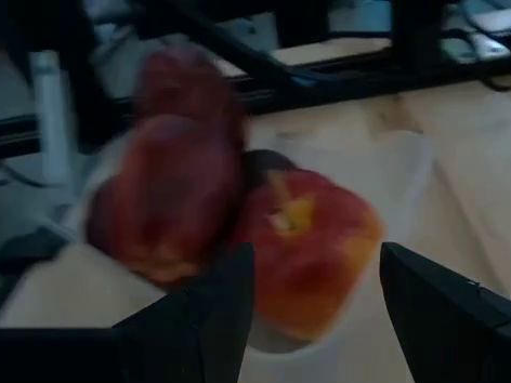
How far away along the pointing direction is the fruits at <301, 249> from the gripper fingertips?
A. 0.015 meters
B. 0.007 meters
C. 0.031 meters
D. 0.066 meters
C

